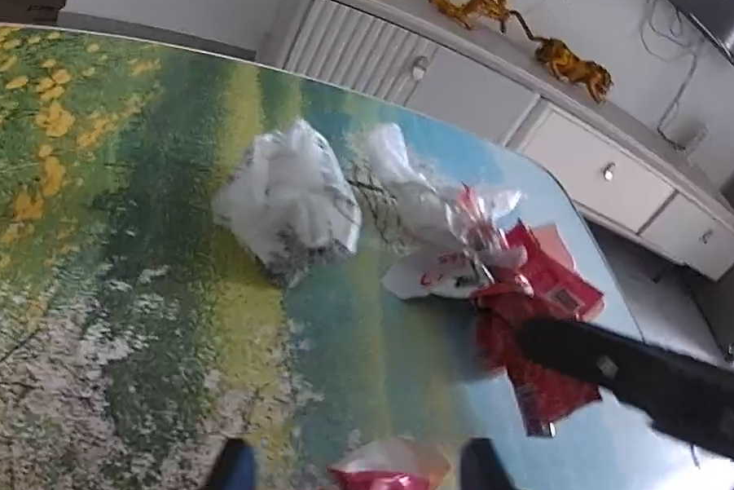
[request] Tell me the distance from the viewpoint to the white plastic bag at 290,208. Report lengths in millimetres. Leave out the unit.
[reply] 176
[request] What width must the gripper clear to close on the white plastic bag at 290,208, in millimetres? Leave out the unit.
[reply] 45
